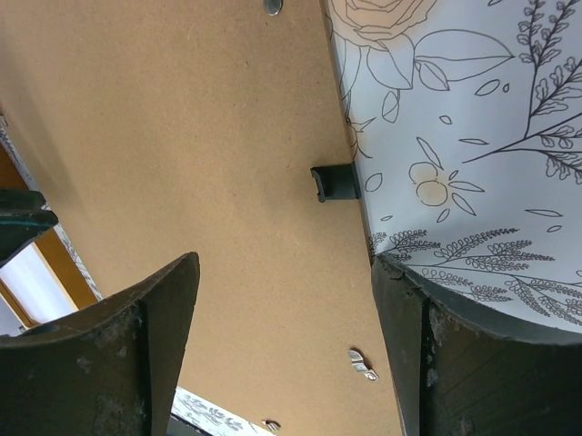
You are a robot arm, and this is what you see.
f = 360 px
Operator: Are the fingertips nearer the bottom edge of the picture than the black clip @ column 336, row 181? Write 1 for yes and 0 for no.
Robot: 1.
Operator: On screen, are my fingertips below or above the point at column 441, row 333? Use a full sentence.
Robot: The fingertips appear above the point at column 441, row 333 in the picture.
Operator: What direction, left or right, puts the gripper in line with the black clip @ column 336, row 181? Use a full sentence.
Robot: To line up with the black clip @ column 336, row 181, the gripper must shift right.
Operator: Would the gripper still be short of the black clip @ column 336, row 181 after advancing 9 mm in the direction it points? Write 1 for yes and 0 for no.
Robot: 1
